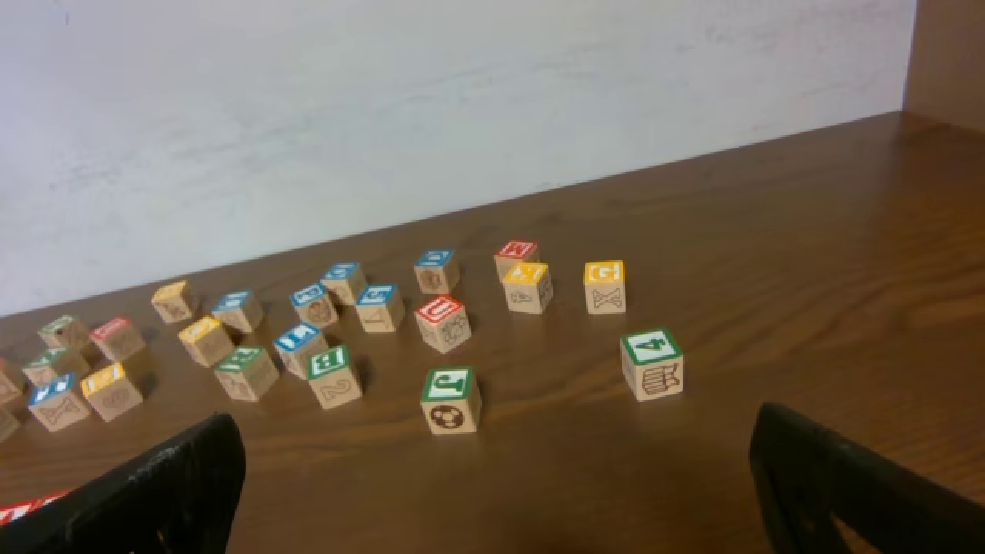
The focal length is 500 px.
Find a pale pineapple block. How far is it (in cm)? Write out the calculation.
Location: (380, 313)
Endpoints: (356, 308), (404, 308)
Size in the image = 404 - 356 = 48 px
Physical size: about 4.0 cm
Depth = focal length * physical size / size in the image = 500 * 4.0 / 48 = 41.7 cm
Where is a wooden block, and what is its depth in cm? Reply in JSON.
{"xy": [207, 340], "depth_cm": 43.6}
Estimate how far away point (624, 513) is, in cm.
25.5
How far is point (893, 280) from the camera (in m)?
0.361
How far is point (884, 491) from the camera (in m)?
0.063
